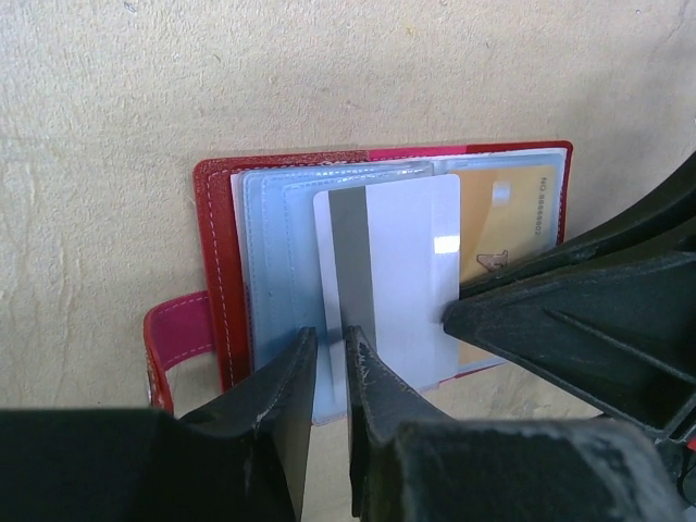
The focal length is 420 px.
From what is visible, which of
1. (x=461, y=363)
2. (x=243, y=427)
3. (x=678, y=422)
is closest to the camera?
(x=243, y=427)

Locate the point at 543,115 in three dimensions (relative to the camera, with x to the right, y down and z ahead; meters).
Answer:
(0.082, -0.064, 0.181)

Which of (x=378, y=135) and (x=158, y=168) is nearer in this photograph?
(x=158, y=168)

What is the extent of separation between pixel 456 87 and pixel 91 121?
12.2 centimetres

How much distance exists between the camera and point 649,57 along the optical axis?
7.93 inches

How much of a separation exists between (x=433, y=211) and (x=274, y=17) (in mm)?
82

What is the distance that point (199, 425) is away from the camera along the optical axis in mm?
68

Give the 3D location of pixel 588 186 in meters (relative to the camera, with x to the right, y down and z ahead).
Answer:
(0.115, -0.038, 0.206)

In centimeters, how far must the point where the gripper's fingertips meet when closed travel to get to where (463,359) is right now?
6.7

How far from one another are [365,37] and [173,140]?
0.232 feet

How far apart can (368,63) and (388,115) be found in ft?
0.06

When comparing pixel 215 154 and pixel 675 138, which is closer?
pixel 215 154

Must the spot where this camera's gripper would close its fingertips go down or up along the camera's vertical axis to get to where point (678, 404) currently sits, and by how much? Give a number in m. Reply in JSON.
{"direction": "down", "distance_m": 0.021}

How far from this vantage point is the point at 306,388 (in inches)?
4.26

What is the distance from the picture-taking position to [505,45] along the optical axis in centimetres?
16.4

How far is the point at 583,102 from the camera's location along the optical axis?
0.19m

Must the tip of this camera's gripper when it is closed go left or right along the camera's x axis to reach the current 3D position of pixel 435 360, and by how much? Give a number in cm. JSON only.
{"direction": "right", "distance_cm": 4.2}

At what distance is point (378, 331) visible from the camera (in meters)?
0.16

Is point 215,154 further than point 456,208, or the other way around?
point 456,208

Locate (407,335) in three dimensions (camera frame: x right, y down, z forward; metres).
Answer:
(0.021, 0.027, 0.162)

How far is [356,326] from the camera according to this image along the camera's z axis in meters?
0.15

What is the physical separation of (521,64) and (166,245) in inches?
5.95

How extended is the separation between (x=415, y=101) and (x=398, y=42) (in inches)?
0.80

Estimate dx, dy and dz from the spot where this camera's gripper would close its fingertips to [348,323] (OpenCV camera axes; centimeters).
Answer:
(0.6, -0.4, 0.3)

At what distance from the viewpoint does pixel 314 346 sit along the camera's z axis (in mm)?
132

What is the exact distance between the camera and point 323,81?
0.448 feet

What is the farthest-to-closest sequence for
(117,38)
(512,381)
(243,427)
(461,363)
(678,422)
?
(512,381)
(461,363)
(678,422)
(117,38)
(243,427)
